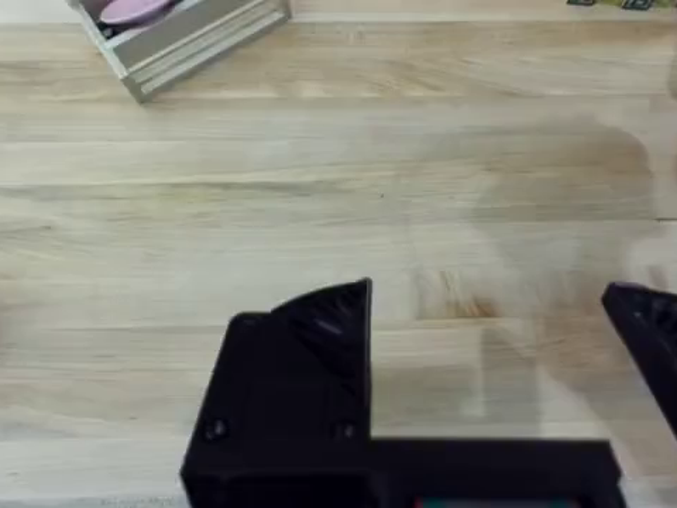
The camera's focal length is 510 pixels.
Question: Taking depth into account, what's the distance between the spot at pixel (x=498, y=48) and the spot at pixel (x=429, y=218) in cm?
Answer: 20.9

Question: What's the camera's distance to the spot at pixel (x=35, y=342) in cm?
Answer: 47.1

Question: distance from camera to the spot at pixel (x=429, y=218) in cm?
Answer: 48.8

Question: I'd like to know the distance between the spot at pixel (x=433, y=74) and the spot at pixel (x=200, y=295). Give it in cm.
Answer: 32.3

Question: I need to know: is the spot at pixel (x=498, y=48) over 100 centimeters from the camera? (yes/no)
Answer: No

